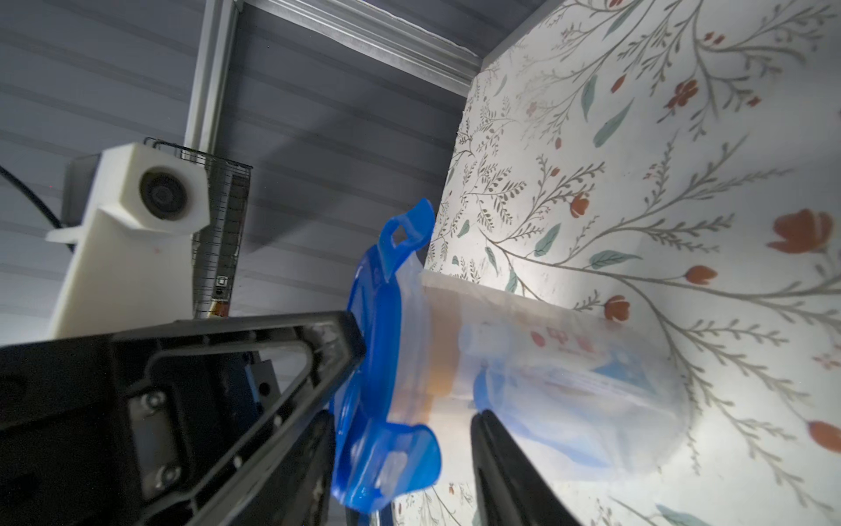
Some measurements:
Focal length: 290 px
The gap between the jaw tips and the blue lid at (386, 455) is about 0.7 inches.
